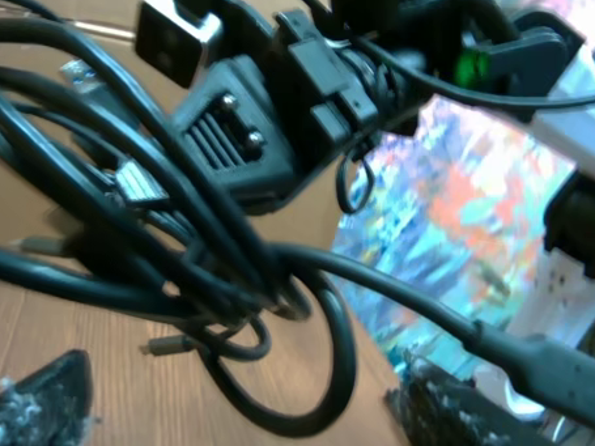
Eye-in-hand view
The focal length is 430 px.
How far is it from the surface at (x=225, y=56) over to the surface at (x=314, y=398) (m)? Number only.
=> 0.574
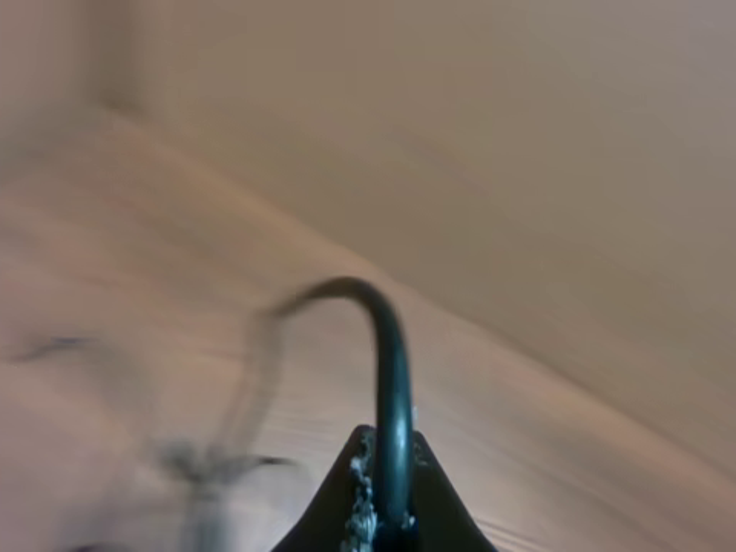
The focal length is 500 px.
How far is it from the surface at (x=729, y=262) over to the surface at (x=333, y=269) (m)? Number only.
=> 0.508
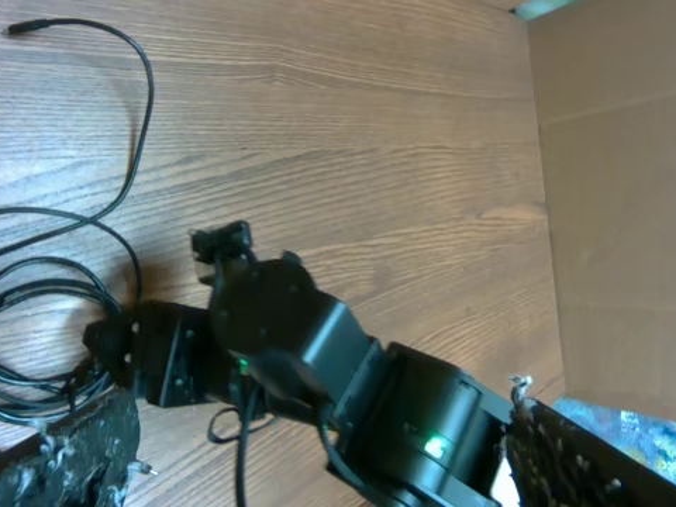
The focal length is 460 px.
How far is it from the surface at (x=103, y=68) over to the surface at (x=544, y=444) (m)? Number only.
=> 0.461
